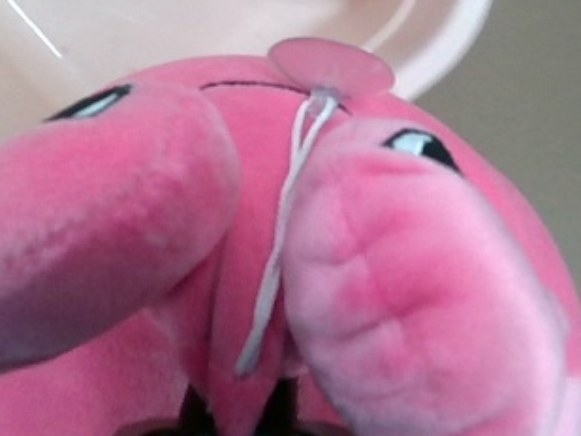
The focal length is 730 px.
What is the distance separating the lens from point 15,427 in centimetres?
14.1

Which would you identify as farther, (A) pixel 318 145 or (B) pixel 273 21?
(B) pixel 273 21

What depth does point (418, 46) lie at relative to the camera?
283mm

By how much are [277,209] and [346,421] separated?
0.122 ft

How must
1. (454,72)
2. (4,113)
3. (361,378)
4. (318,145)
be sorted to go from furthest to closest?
(454,72)
(4,113)
(318,145)
(361,378)

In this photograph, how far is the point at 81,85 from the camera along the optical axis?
0.403 m

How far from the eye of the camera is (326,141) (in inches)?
5.10

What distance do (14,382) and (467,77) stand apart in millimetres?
352

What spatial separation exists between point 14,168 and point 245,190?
0.129 ft

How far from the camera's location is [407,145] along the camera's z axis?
0.410 ft

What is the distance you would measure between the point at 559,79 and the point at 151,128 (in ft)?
1.241

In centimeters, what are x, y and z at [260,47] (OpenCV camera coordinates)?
(-1.7, -9.7, 40.8)

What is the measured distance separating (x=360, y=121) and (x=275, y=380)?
0.048 meters

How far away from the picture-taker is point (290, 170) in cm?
13.1

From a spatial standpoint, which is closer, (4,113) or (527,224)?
(527,224)

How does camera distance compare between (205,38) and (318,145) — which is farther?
(205,38)

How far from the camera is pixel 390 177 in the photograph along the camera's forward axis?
0.382 feet

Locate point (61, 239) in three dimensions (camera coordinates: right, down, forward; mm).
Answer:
(-34, 3, 110)

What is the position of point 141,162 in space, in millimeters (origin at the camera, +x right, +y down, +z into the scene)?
(-24, -9, 117)

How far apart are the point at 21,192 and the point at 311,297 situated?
4.8cm

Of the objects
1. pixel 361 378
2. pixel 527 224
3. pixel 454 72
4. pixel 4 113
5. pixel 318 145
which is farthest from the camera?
pixel 454 72

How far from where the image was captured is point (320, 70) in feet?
0.516

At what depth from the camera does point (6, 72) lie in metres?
0.393
